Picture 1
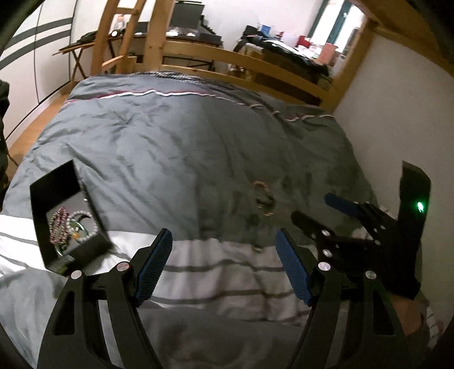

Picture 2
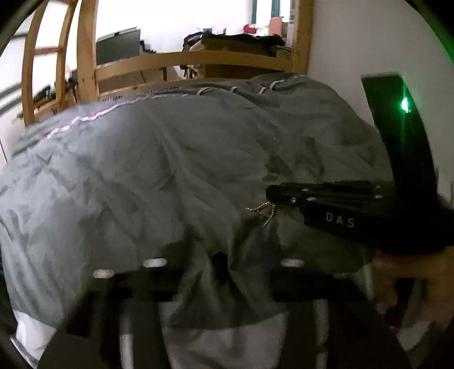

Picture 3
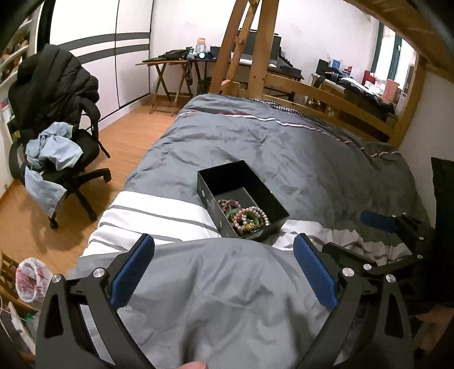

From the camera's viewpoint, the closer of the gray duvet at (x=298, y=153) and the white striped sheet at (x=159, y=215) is the white striped sheet.
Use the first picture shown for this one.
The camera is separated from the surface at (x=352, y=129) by 31.3 inches.
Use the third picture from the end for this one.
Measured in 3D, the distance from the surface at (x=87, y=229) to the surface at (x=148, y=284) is 10.4 inches.
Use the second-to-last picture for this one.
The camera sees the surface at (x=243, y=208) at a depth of 7.6 inches.
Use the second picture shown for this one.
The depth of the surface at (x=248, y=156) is 9.9 inches.
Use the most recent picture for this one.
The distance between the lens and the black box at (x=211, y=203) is 13.5 inches.
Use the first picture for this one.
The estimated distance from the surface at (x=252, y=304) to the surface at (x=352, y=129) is 41.5 inches.
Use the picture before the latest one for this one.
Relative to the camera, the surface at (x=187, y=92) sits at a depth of 18.0 inches.
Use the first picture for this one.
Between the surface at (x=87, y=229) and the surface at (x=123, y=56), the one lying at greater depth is the surface at (x=123, y=56).
